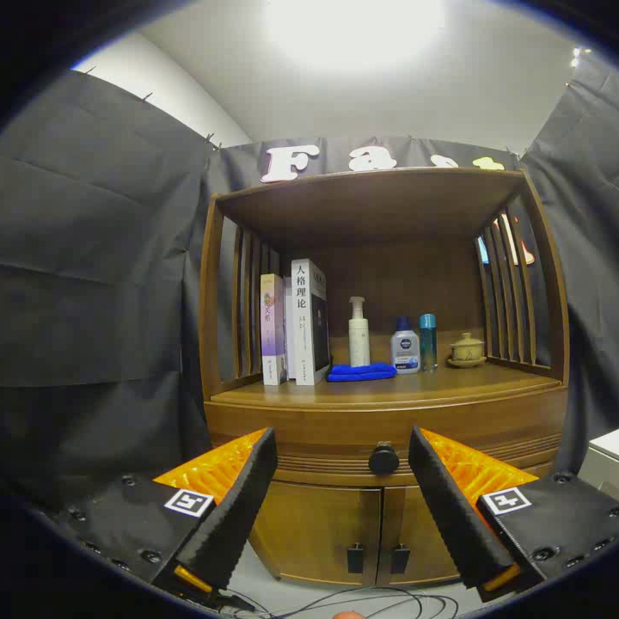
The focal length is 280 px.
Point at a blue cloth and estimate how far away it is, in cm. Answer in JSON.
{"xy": [343, 372], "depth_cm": 52.8}
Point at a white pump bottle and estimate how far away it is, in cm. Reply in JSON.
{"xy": [358, 323], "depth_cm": 60.3}
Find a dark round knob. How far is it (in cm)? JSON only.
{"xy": [385, 458], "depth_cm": 28.4}
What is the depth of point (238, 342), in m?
0.48
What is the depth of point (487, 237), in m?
0.58
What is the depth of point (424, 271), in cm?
70.2
